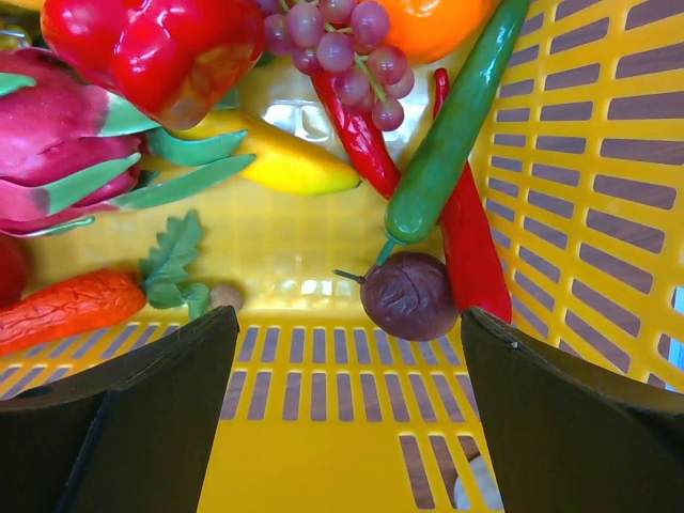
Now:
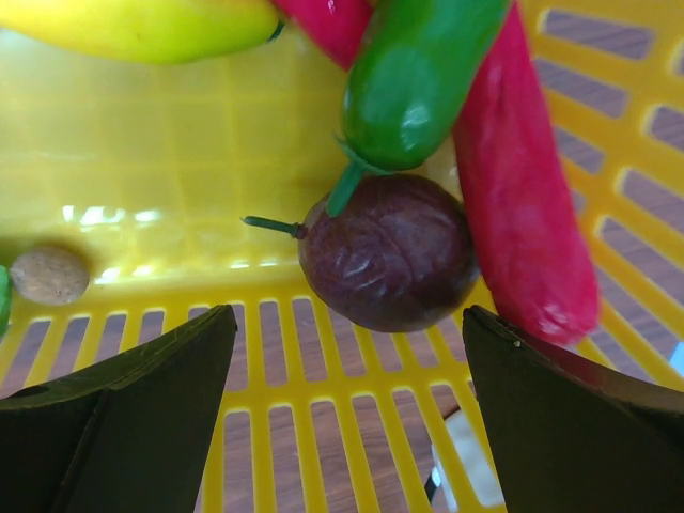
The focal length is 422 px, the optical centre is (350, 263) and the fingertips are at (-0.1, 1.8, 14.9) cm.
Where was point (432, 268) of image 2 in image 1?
[429, 296]
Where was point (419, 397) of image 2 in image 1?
[424, 379]
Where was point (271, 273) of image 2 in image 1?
[342, 313]
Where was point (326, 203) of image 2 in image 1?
[375, 261]
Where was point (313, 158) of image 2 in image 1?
[370, 245]
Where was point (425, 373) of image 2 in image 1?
[429, 367]
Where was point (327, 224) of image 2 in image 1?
[376, 272]
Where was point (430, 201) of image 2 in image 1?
[428, 262]
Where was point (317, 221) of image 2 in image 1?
[371, 271]
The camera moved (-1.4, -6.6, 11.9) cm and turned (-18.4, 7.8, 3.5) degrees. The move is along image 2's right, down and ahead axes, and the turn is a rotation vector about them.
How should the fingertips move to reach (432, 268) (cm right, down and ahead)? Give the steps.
Same point in image 1: (429, 296)
Lens distortion: small
With the camera's turn undone = (429, 296) rotated by (18.4, -7.8, -3.5) degrees = (369, 156)
Parallax in y = 156 - 268 = -112 px
Pixels from centre = 156 - 263 = -107 px
Depth = (focal length * move down - pixels from centre * move ahead) / parallax = (422 * (-6.6) - (-107) * 11.9) / (-112) = (-2785.2 - (-1273.3)) / (-112) = -1511.9 / (-112) = 13.5 cm
Right of the camera = (x - centre x) * depth / focal length = (432 - 350) * 13.5 / 422 = 2.6 cm
Down from the camera = (y - centre y) * depth / focal length = (268 - 263) * 13.5 / 422 = 0.2 cm
Offset = (right, down, depth) - fingertips = (2.6, 0.2, 13.5) - (-0.1, 1.8, 14.9) = (2.7, -1.6, -1.4) cm
Is that point where the fingertips would close? no
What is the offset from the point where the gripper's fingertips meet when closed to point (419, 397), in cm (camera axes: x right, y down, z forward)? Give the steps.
Same point in image 1: (424, 379)
Lens distortion: small
With the camera's turn undone = (424, 379) rotated by (18.4, -7.8, -3.5) degrees = (366, 237)
Parallax in y = 237 - 397 = -160 px
Pixels from centre = 237 - 263 = -26 px
Depth = (focal length * move down - pixels from centre * move ahead) / parallax = (422 * (-6.6) - (-26) * 11.9) / (-160) = (-2785.2 - (-309.4)) / (-160) = -2475.8 / (-160) = 15.5 cm
Right of the camera = (x - centre x) * depth / focal length = (419 - 350) * 15.5 / 422 = 2.5 cm
Down from the camera = (y - centre y) * depth / focal length = (397 - 263) * 15.5 / 422 = 4.9 cm
Offset = (right, down, depth) - fingertips = (2.5, 4.9, 15.5) - (-0.1, 1.8, 14.9) = (2.6, 3.1, 0.6) cm
Is that point where the fingertips would close? no
